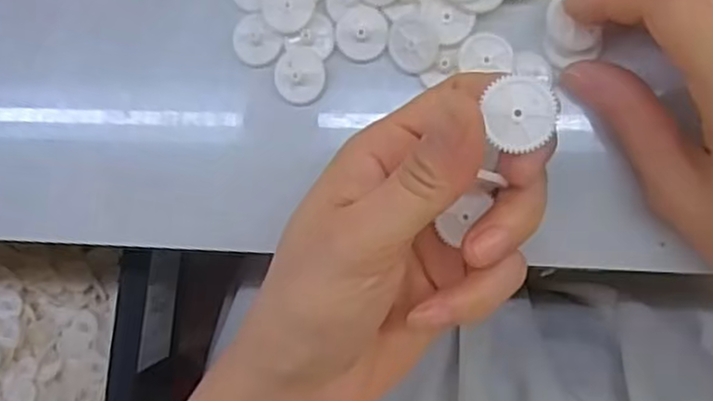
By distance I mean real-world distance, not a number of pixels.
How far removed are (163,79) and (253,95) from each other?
0.043m

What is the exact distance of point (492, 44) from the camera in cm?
27.5

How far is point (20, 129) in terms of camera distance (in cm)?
31.3

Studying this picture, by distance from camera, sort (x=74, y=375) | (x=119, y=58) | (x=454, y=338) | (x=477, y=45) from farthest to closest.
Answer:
(x=74, y=375) → (x=454, y=338) → (x=119, y=58) → (x=477, y=45)

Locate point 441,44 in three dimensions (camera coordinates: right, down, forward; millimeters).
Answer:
(33, -60, 276)

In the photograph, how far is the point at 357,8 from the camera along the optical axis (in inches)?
11.18

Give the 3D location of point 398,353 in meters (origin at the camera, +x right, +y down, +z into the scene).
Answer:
(0.014, 0.052, 0.246)

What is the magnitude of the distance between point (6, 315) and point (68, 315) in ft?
0.153

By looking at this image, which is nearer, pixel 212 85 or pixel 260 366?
pixel 260 366

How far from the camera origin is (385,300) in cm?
22.1

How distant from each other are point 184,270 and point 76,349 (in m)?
0.139

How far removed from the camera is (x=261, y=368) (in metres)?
0.230

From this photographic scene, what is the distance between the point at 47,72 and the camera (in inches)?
12.47

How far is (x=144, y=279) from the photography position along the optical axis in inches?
15.81

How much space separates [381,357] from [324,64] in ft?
0.391

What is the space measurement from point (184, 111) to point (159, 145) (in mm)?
18

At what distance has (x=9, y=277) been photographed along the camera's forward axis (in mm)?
506

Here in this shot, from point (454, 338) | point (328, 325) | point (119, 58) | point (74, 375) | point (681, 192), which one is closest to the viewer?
point (328, 325)

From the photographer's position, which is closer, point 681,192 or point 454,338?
point 681,192

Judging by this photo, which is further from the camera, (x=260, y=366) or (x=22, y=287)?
(x=22, y=287)

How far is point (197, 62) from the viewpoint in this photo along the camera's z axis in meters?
0.301

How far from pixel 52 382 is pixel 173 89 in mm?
292

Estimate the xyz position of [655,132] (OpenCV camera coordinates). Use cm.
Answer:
(10.2, -2.3, 24.4)
